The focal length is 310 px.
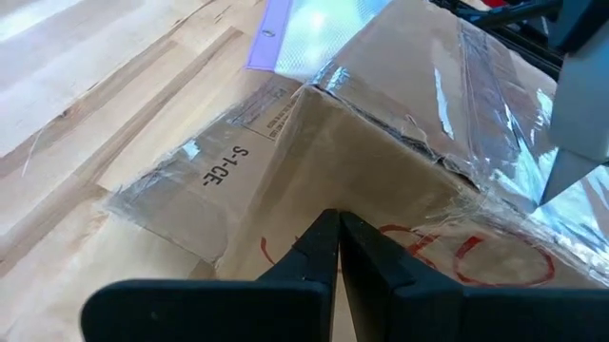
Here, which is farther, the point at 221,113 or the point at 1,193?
the point at 221,113

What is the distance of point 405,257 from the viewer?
0.231 ft

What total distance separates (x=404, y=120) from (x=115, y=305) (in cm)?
9.5

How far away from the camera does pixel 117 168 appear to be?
245 mm

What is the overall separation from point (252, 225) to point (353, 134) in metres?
0.061

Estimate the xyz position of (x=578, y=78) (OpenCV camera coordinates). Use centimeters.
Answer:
(9.0, -3.2, 10.1)

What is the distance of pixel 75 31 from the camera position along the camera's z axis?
30.3 centimetres

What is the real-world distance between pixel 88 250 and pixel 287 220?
169 mm

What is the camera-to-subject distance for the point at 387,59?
0.130m

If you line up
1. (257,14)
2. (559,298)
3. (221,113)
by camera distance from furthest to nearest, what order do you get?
(257,14) → (221,113) → (559,298)

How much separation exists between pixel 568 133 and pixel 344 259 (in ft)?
0.275

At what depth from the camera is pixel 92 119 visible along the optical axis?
260 mm

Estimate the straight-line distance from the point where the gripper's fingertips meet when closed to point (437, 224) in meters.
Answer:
0.035

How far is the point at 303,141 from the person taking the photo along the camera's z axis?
0.105 metres

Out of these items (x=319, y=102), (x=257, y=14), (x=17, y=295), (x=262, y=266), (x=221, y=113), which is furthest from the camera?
(x=257, y=14)

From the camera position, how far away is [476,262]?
0.113 meters

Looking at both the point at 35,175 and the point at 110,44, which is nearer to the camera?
the point at 35,175

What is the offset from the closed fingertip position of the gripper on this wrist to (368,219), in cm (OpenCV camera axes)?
(1.3, -0.2, 0.4)

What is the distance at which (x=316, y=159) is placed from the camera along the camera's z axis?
0.107 metres

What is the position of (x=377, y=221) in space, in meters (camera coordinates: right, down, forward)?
(0.026, 0.018, 0.113)

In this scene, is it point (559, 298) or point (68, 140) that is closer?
point (559, 298)

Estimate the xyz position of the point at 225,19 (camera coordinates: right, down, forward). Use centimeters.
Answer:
(-10.2, -19.2, 38.0)

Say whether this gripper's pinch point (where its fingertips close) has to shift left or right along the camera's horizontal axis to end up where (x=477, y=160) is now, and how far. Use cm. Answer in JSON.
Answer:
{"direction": "right", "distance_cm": 5.1}

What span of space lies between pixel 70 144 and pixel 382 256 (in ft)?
0.890

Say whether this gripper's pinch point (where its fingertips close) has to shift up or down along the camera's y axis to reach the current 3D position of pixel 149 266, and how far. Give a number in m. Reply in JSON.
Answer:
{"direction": "down", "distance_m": 0.047}

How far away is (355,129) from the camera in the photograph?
0.098 metres

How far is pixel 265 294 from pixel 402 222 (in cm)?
8.5
